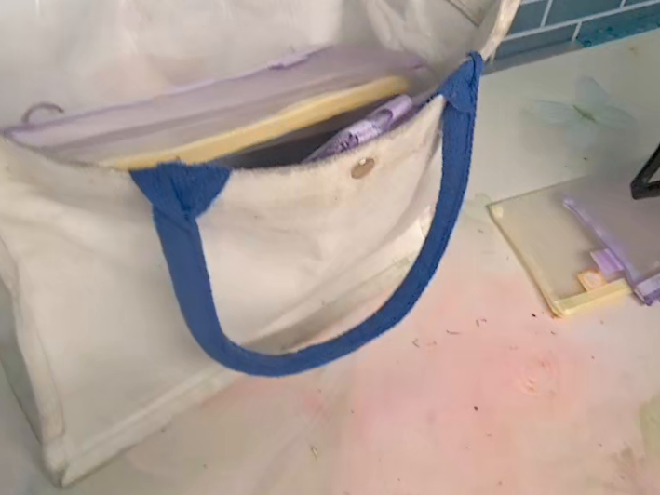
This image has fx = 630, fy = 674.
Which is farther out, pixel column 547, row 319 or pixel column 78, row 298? Pixel column 547, row 319
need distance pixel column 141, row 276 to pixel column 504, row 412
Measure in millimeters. 262 mm
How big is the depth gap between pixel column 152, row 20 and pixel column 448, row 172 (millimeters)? 98 mm
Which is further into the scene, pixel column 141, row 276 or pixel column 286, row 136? Pixel column 286, row 136
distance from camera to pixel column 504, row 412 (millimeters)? 428 mm
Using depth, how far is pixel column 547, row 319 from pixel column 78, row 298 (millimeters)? 335 mm
